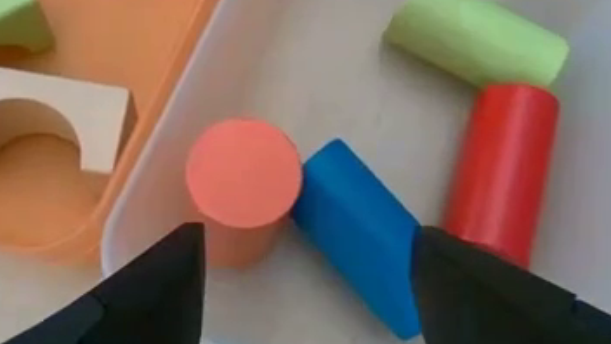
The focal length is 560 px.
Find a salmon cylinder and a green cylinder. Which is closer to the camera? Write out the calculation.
Salmon cylinder: pixel (243, 174), depth ≈ 13.8 cm
Green cylinder: pixel (476, 30), depth ≈ 20.6 cm
Depths: 13.8 < 20.6
Answer: salmon cylinder
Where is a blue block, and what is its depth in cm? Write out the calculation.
Location: (363, 235)
Edges: (337, 270), (405, 208)
Size in the image = √((405 - 337)² + (270 - 208)²) = 92 px
Real size ≈ 2.9 cm
Depth = focal length · real size / size in the image = 560 · 2.9 / 92 = 17.7 cm
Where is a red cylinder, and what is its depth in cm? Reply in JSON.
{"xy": [502, 169], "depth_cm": 18.3}
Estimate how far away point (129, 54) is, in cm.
21.5
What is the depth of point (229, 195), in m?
0.14
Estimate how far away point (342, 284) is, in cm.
19.3
